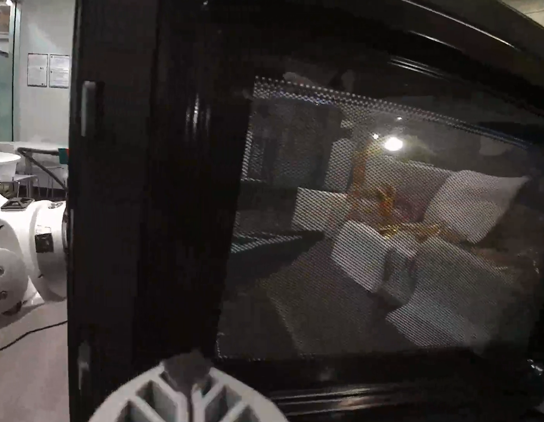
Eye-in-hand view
The point at [520, 59] is at a depth of 8.8 inches.
The vector from the point at [112, 305] to the point at [489, 273] has a length of 10.0 inches.
A straight line from the point at [300, 49] to the point at [450, 297] would be 7.6 inches long.
